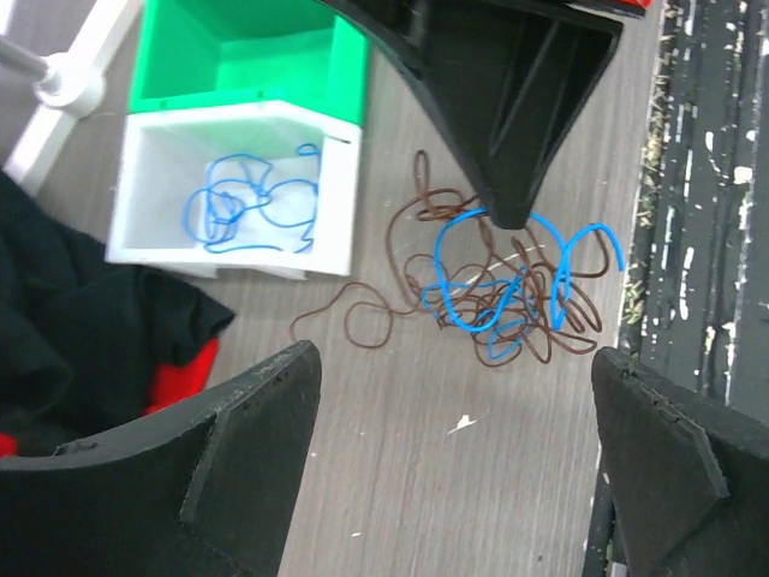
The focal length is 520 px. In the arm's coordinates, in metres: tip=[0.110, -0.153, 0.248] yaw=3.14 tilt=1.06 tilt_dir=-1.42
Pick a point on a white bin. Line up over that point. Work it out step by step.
White bin: pixel (177, 141)
Spot straight below the gripper: (545, 370)
Offset right in the image: about -0.290 m
Offset up in the image: about 0.188 m
Image right, in the arm's axes = (cos(yaw), sin(yaw)) = (cos(3.14), sin(3.14)) = (-1.000, 0.002)
Image up, in the arm's axes = (-sin(yaw), cos(yaw)) = (-0.002, -1.000)
Move = offset right * image right + offset up * image up = -0.290 * (-1.000, 0.002) + 0.188 * (-0.002, -1.000) = (0.290, -0.189) m
Target = tip + move = (0.110, -0.153) + (0.290, -0.189) = (0.400, -0.342) m
Distance to move = sqrt(0.290^2 + (-0.189)^2) = 0.346 m
Lined up already (within 0.02 m)? 0.346 >= 0.02, so no
